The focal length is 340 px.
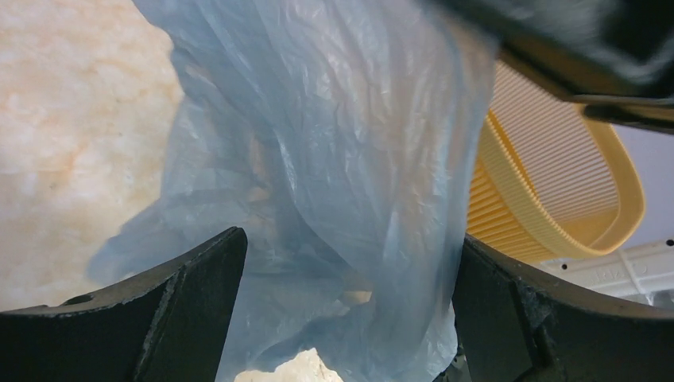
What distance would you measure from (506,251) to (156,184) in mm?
373

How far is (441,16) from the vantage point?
0.306 ft

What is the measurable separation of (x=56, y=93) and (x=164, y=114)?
10.9 centimetres

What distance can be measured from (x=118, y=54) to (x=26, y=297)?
11.75 inches

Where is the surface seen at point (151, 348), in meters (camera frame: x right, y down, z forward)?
(-0.044, 0.036, 0.078)

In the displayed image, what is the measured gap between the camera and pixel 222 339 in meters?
0.12

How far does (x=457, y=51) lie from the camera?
0.10 m

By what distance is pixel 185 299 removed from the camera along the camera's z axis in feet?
0.30

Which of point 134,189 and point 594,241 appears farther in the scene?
point 134,189

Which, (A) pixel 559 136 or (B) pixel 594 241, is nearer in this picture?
(B) pixel 594 241

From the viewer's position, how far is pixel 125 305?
6.9 centimetres

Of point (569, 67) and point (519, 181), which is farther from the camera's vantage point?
point (519, 181)

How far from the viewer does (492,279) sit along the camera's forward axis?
98 mm

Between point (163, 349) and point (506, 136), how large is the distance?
0.47 m

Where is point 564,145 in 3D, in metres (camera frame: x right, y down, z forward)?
(0.267, -0.055, 0.409)

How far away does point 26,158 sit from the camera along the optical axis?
341 millimetres

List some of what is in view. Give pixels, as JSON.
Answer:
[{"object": "bag", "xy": [334, 159]}]

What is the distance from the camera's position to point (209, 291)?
10.9 cm
